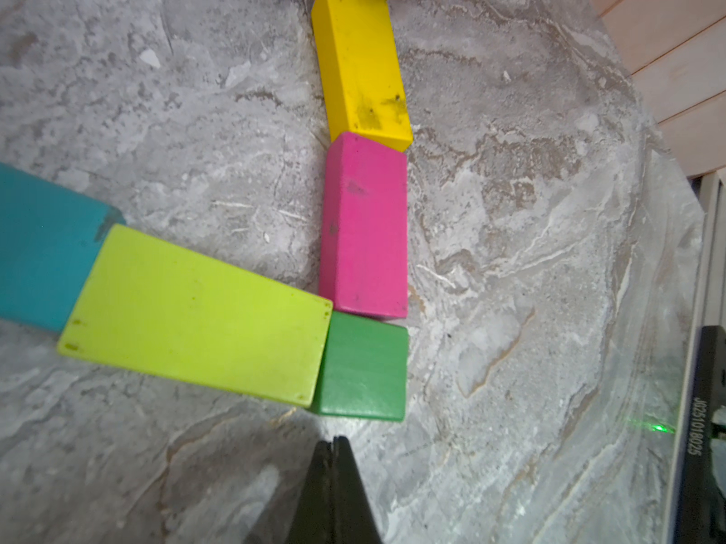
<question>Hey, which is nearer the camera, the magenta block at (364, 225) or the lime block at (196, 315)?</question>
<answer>The lime block is nearer the lens.</answer>
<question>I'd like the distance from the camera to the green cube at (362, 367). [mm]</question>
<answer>I'd say 93 mm.</answer>
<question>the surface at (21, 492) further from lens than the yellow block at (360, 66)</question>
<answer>No.</answer>
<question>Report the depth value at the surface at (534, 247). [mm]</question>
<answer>Around 180 mm.</answer>
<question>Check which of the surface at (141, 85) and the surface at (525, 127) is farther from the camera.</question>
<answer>That would be the surface at (525, 127).</answer>
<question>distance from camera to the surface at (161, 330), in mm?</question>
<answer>The camera is 66 mm from the surface at (161, 330).</answer>
